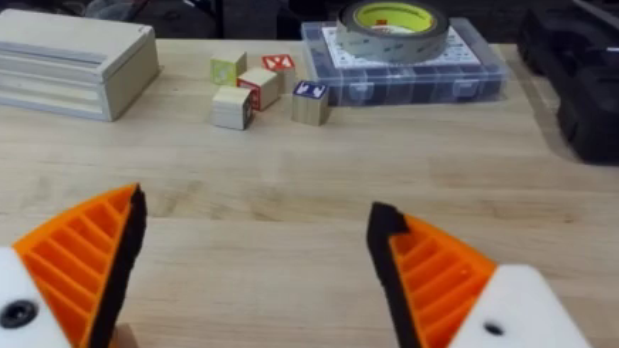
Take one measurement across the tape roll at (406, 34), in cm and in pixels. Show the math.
Physical span ≈ 10.8 cm
Edges: (337, 31), (447, 31)
Span in the image = 447 − 337 = 110 px
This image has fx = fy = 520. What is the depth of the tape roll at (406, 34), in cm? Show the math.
Depth = focal length × physical span / span in the image = 520 × 10.8 / 110 = 51.1 cm
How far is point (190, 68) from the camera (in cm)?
58.5
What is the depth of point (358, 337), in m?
0.321
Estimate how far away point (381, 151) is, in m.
0.463
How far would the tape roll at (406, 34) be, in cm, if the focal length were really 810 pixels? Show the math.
Depth = focal length × physical span / span in the image = 810 × 10.8 / 110 = 79.5 cm
